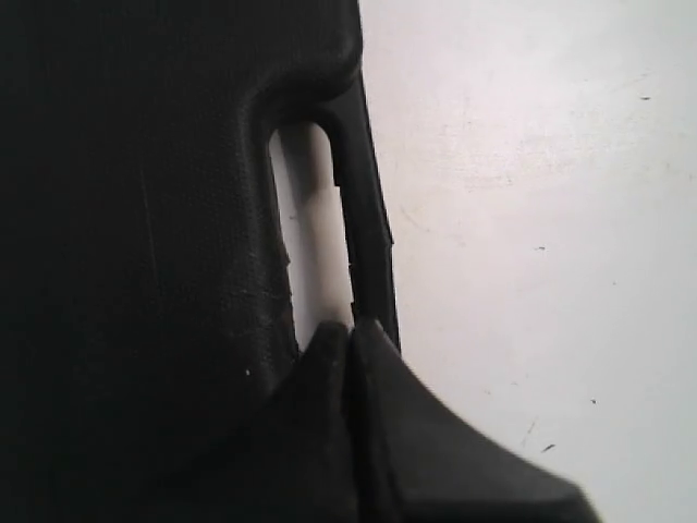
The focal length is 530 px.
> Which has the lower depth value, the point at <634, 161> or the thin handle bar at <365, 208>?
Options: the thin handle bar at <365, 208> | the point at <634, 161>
the thin handle bar at <365, 208>
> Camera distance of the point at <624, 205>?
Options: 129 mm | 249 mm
249 mm
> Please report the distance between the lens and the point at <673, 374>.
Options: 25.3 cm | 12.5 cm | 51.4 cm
25.3 cm
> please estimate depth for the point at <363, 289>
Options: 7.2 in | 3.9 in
7.2 in
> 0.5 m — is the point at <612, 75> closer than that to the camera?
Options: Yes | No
Yes
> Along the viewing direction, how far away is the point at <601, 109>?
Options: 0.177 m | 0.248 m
0.248 m
